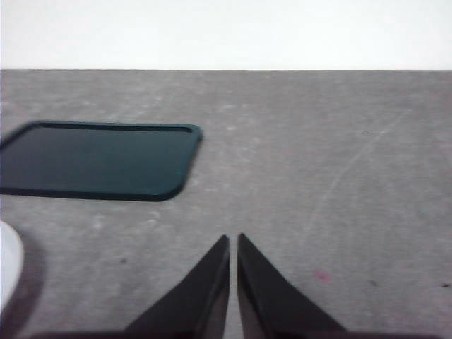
> Measure how far the black tray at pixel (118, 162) is from the gripper's fingertips. Report lengths in millimetres.
approximately 296 millimeters
> Measure how far the white plate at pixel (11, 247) is from the gripper's fingertips. Report lengths in millimetres.
approximately 235 millimeters
